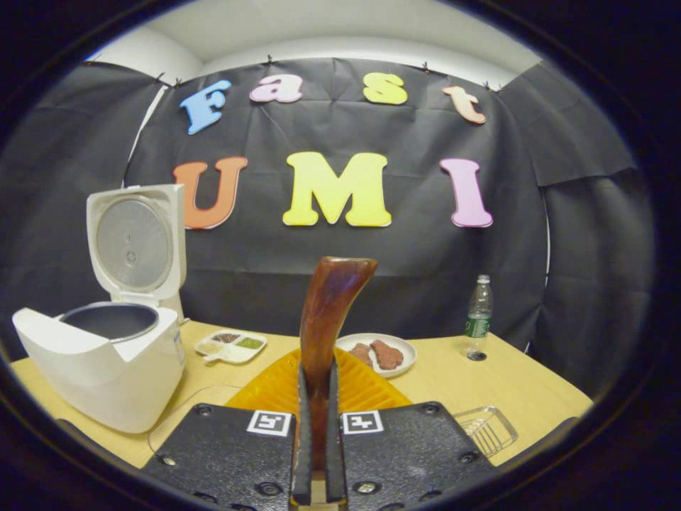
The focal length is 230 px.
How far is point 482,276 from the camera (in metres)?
0.485

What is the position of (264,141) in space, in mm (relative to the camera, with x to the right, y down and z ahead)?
(-271, -487, 716)

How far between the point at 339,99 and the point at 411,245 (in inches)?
28.99

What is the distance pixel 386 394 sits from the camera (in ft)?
0.290

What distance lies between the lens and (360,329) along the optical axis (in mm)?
740

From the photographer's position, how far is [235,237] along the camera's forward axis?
0.699 meters

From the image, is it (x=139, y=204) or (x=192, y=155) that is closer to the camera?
(x=139, y=204)

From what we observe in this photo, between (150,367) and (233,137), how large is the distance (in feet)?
2.889

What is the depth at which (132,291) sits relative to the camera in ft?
0.924

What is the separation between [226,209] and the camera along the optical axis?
696 millimetres

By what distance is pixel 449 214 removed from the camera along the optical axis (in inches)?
29.62

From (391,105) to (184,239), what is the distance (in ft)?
3.143

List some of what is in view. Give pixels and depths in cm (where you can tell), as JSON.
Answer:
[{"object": "plastic bottle", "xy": [478, 318], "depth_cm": 46.1}, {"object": "white plate", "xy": [408, 356], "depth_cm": 47.1}, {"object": "wooden spoon", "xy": [327, 312], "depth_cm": 10.4}, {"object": "rice cooker", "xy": [103, 369]}, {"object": "counter", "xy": [518, 389]}]

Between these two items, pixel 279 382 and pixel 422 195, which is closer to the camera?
pixel 279 382

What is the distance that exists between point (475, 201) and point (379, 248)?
1.472 ft

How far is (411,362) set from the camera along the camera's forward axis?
426 mm

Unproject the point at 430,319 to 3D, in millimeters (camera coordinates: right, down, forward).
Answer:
(334, 262, 759)

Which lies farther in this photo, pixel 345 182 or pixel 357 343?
pixel 345 182
